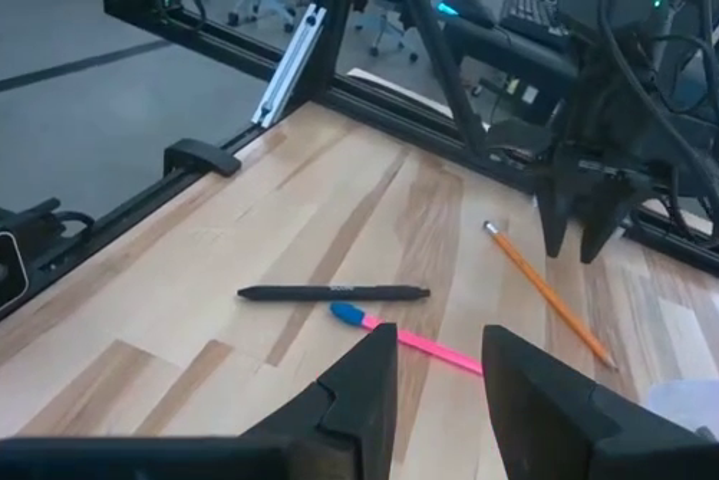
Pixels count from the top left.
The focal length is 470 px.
The axial distance from the jaws to the pink pen seen at column 343, row 309 is 19.7 centimetres.
The side offset from the fingertips to the pink pen seen at column 343, row 309 works out to 4.8 centimetres left.
Depth-wise, along the approach, the black pen seen at column 260, row 293 lies in front of the fingers by 19.0 centimetres.
Relative to the end effector, the black pen seen at column 260, row 293 falls on the left.
